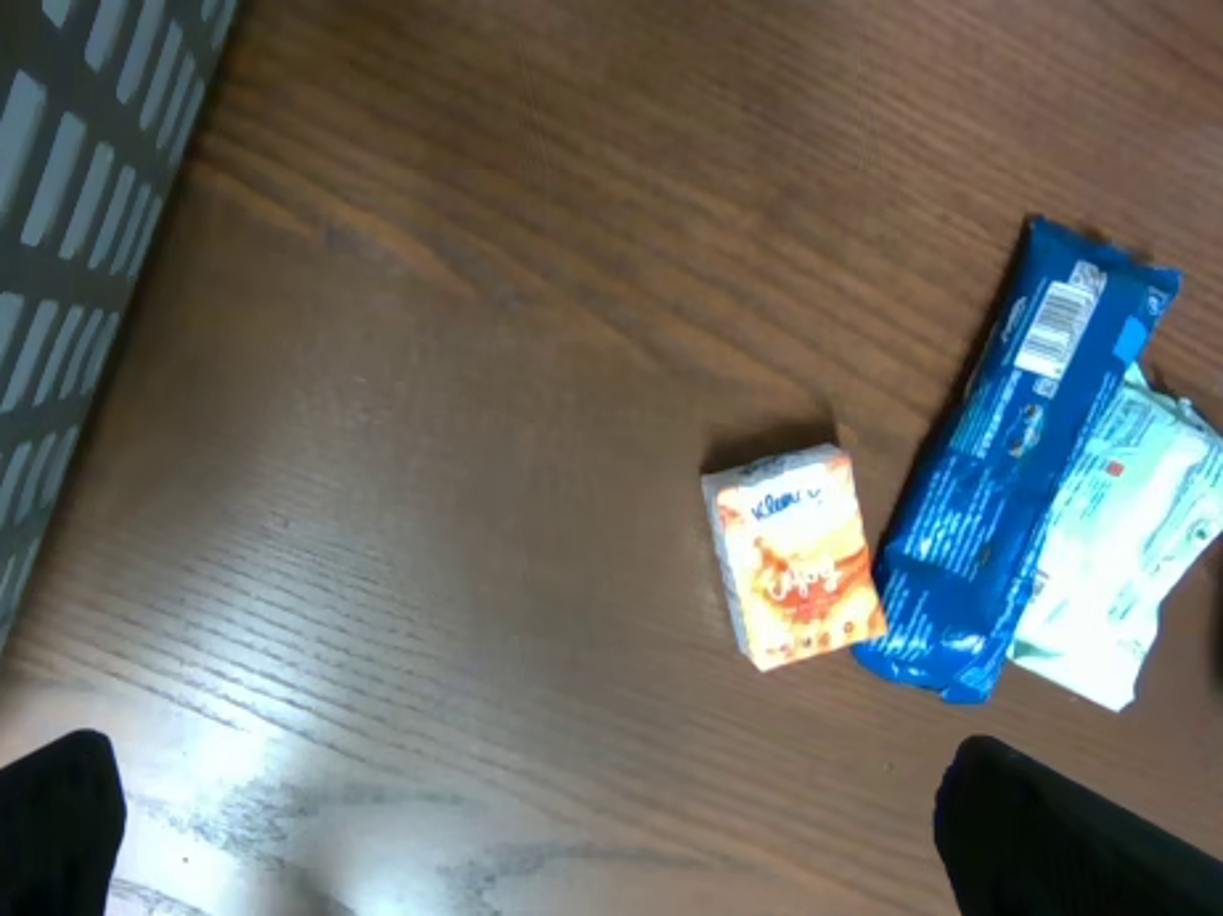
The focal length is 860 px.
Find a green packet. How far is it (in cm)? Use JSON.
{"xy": [1158, 488], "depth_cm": 32.5}
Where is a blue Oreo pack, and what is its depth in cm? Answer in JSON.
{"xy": [1086, 303], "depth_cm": 31.7}
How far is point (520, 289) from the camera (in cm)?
32.0
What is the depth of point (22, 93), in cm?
15.8
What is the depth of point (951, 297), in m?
0.343
